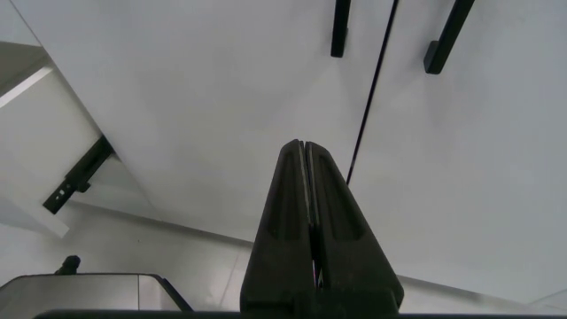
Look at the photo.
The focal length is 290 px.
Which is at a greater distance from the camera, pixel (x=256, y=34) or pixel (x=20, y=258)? Pixel (x=20, y=258) sits farther back.
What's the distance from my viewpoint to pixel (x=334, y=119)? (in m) It's about 0.307 m away.
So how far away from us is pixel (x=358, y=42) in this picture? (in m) 0.239 m.
